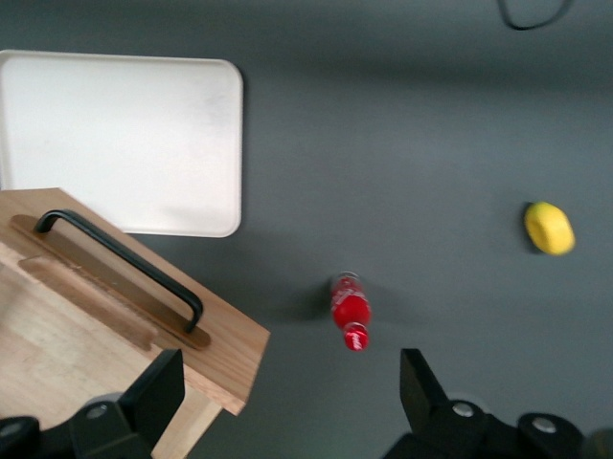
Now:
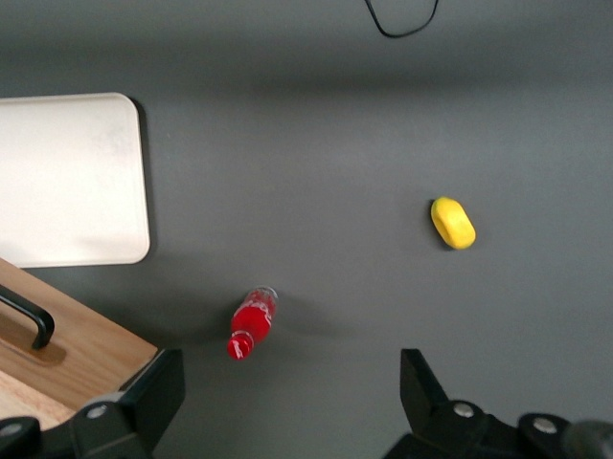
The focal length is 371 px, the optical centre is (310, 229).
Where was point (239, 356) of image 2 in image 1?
[357, 346]
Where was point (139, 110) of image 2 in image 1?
[244, 80]
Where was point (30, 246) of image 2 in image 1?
[116, 210]
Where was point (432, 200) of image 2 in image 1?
[529, 202]
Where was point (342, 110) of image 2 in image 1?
[453, 101]
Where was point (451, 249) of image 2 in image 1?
[544, 253]
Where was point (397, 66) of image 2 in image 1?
[518, 60]
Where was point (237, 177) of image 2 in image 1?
[336, 160]
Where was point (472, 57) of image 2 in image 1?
[598, 57]
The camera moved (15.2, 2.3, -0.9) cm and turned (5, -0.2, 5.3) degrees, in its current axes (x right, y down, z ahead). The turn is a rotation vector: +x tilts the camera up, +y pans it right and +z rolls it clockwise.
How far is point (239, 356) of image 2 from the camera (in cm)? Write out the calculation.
Same point in image 1: (357, 346)
Lens distortion: small
Corrected for the turn = (357, 346) rotated by (-5, 0.2, -5.3) degrees = (372, 378)
Parallax in x = 372 - 239 = 133 px
Pixels from centre = 372 - 310 = 62 px
Depth = (focal length * move right - pixels from centre * move ahead) / parallax = (371 * 15.2 - 62 * (-0.9)) / 133 = (5639.2 - (-55.8)) / 133 = 5695 / 133 = 42.8 cm
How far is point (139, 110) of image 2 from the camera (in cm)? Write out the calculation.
Same point in image 1: (244, 80)
Lens distortion: small
Corrected for the turn = (244, 80) rotated by (-5, 0.2, -5.3) degrees = (236, 123)
Parallax in x = 236 - 139 = 97 px
Pixels from centre = 236 - 310 = -74 px
Depth = (focal length * move right - pixels from centre * move ahead) / parallax = (371 * 15.2 - (-74) * (-0.9)) / 97 = (5639.2 - 66.6) / 97 = 5572.6 / 97 = 57.4 cm
